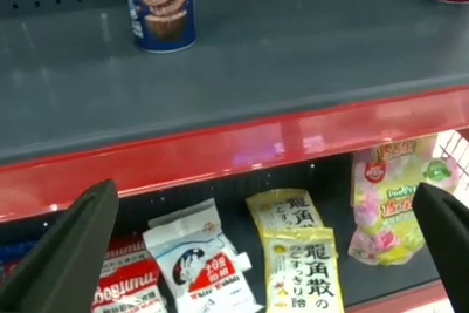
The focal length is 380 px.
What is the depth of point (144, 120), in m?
0.300
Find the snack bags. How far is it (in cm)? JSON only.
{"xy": [298, 270], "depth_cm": 66.9}
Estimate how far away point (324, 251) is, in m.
0.698
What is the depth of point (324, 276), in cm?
66.2
